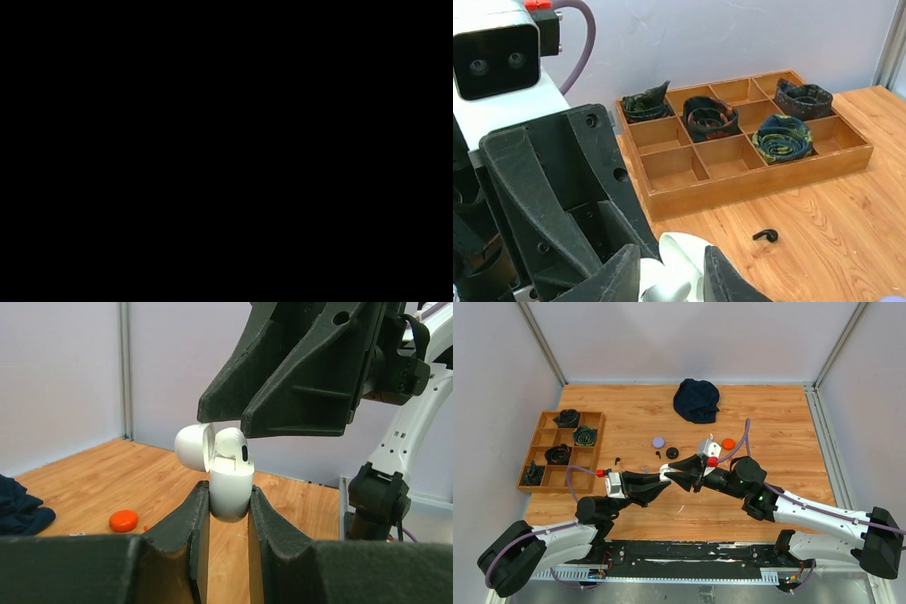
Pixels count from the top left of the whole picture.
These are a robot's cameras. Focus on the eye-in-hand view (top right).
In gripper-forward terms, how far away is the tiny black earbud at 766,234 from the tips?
9.1 inches
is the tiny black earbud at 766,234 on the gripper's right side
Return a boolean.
True
